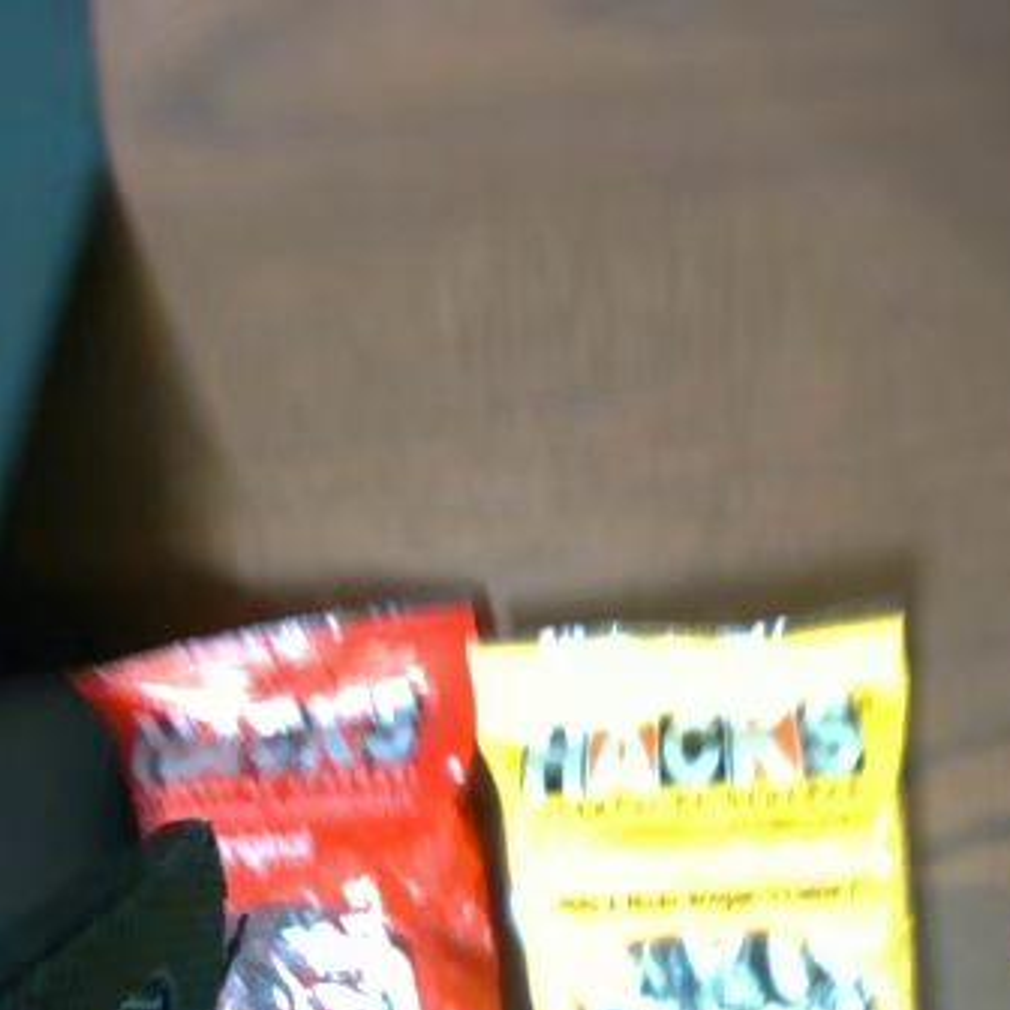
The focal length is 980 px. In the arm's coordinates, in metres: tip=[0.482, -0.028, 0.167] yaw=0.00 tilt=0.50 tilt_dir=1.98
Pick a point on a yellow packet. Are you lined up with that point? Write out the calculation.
Yellow packet: pixel (692, 752)
Spot straight below the gripper: (749, 691)
Error right in the picture ≈ -0.013 m
Error up in the picture ≈ -0.015 m
Picture right, in the arm's axes = (cos(yaw), sin(yaw)) = (cos(0.00), sin(0.00)) = (1.000, 0.000)
Picture up, in the arm's axes = (-sin(yaw), cos(yaw)) = (0.000, 1.000)
Move = error right · picture right + error up · picture up = -0.013 · (1.000, 0.000) + (-0.015) · (0.000, 1.000) = (-0.013, -0.015) m
Target = tip + move = (0.482, -0.028) + (-0.013, -0.015) = (0.469, -0.043) m
Distance to move = √((-0.013)² + (-0.015)²) = 0.01985 m
Lined up (within 0.02 m)? 0.01985 < 0.02, so yes
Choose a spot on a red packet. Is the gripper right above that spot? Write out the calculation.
Red packet: pixel (293, 722)
Spot straight below the gripper: (749, 691)
Error right in the picture ≈ -0.128 m
Error up in the picture ≈ -0.013 m
Picture right, in the arm's axes = (cos(yaw), sin(yaw)) = (cos(0.00), sin(0.00)) = (1.000, 0.000)
Picture up, in the arm's axes = (-sin(yaw), cos(yaw)) = (0.000, 1.000)
Move = error right · picture right + error up · picture up = -0.128 · (1.000, 0.000) + (-0.013) · (0.000, 1.000) = (-0.128, -0.013) m
Target = tip + move = (0.482, -0.028) + (-0.128, -0.013) = (0.354, -0.041) m
Distance to move = √((-0.128)² + (-0.013)²) = 0.129 m
Lined up (within 0.02 m)? 0.129 ≥ 0.02, so no
